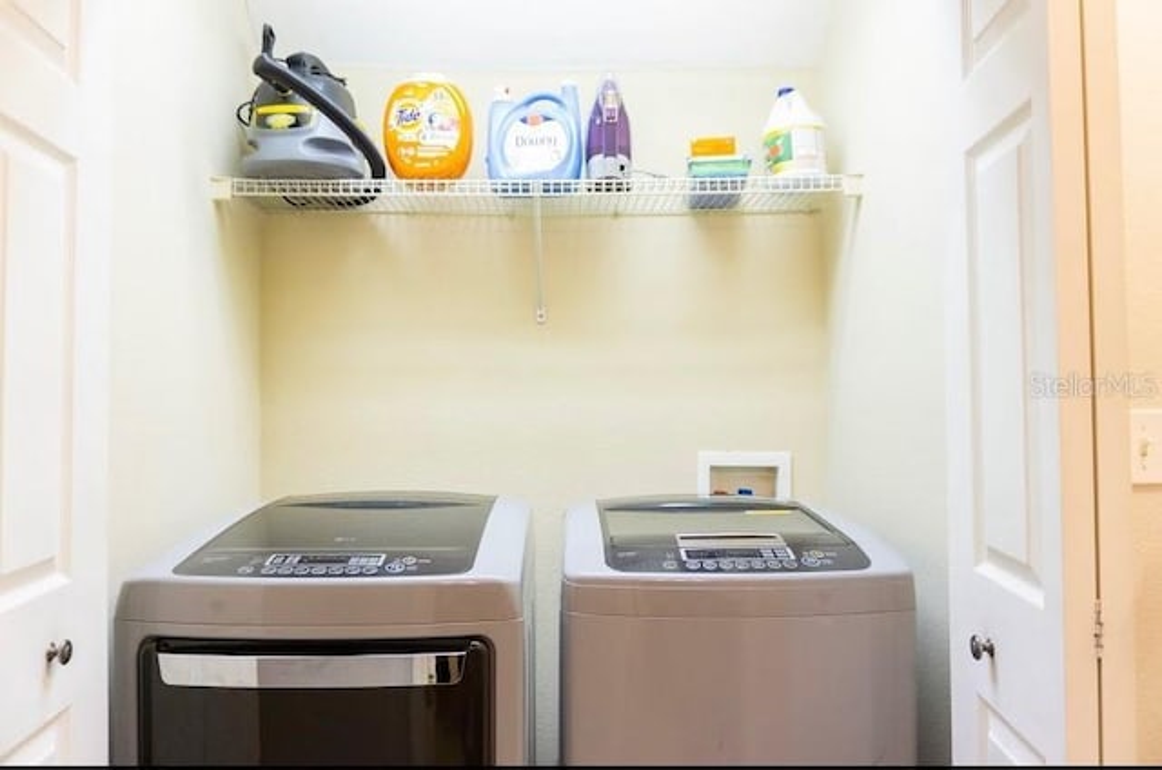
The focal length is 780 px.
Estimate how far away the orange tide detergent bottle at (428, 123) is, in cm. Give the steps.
Edge pixels: (428, 77), (428, 181)
Physical size parallel to the image plane ≈ 24.8 cm
Size in the image = 181 − 77 = 104 px
Depth = focal length × physical size ÷ size in the image = 780 × 24.8 ÷ 104 = 186.0 cm
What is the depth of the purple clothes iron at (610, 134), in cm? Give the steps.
Edge pixels: (608, 77), (608, 192)
Physical size parallel to the image plane ≈ 27.5 cm
Size in the image = 192 − 77 = 115 px
Depth = focal length × physical size ÷ size in the image = 780 × 27.5 ÷ 115 = 186.5 cm
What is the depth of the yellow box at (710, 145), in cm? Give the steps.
Edge pixels: (689, 148), (736, 146)
Physical size parallel to the image plane ≈ 11.4 cm
Size in the image = √((736 − 689)² + (148 − 146)²) = 47 px
Depth = focal length × physical size ÷ size in the image = 780 × 11.4 ÷ 47 = 189.2 cm
